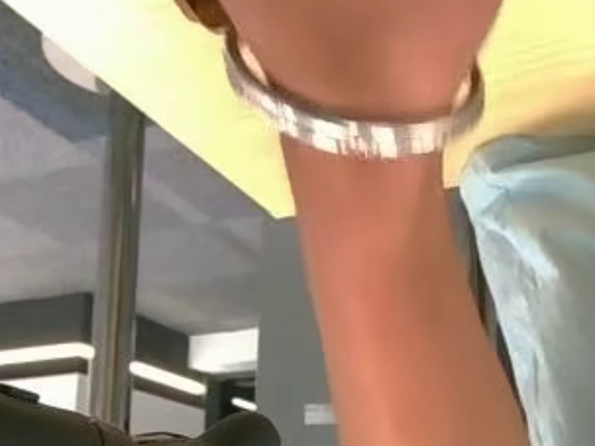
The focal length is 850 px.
**Question:** How far is the surface at x=515, y=146 away from the surface at x=52, y=10?
Options: 62.7 cm | 31.9 cm | 123.2 cm
**Answer:** 31.9 cm

**Question:** What is the distance between the camera and the surface at x=273, y=336?
Options: 345.6 cm | 205.3 cm | 72.4 cm | 122.0 cm
**Answer:** 122.0 cm

**Question:** Estimate how far from the lens the surface at x=209, y=386 is.
Options: 387.2 cm | 807.1 cm | 185.8 cm
**Answer:** 387.2 cm

**Question:** In this image, which is closer: the surface at x=183, y=36 or the surface at x=515, y=146?
Options: the surface at x=515, y=146 | the surface at x=183, y=36
**Answer:** the surface at x=183, y=36

**Question:** How far is the surface at x=273, y=336 located from the surface at x=183, y=36?
Options: 149.2 cm | 76.0 cm
**Answer:** 76.0 cm

**Question:** Find the real distance, not the image one, between the surface at x=169, y=87 and the surface at x=136, y=18.
Options: 15.6 cm | 7.2 cm
**Answer:** 7.2 cm

**Question:** Checking: how far is the surface at x=52, y=10 from my camera right now?
Options: 18.2 cm | 29.6 cm | 78.6 cm | 48.3 cm
**Answer:** 48.3 cm

